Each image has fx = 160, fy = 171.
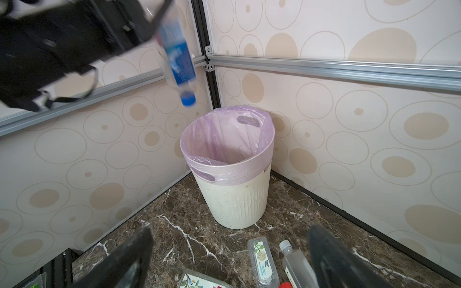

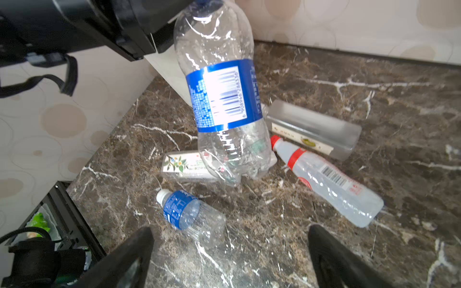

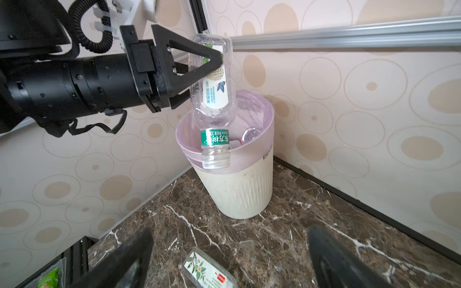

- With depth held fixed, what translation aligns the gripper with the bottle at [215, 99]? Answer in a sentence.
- The alignment correction needed for the bottle at [215, 99] in the tool frame is 0.7 inches to the left and 1.5 inches up.
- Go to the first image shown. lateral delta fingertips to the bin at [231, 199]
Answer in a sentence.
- The arm's lateral step to align the jaws with the bin at [231, 199] is 0.3 inches to the right.
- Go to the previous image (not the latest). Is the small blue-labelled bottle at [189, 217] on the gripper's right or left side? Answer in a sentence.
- Horizontally, the small blue-labelled bottle at [189, 217] is offset from the gripper to the left.
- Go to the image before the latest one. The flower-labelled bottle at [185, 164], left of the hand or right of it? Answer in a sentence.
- Relative to the end effector, the flower-labelled bottle at [185, 164] falls on the left.
